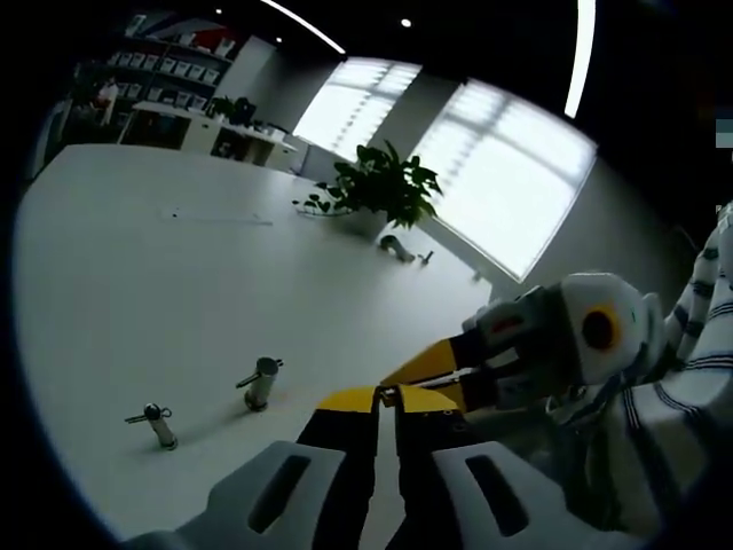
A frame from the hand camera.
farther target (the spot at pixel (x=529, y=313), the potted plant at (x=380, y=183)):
The potted plant at (x=380, y=183)
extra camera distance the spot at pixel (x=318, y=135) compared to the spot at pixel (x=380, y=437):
2.99m
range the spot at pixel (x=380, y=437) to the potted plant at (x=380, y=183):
0.78m
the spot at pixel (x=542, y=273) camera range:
1.97m
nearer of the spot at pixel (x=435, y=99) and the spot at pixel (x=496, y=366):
The spot at pixel (x=496, y=366)
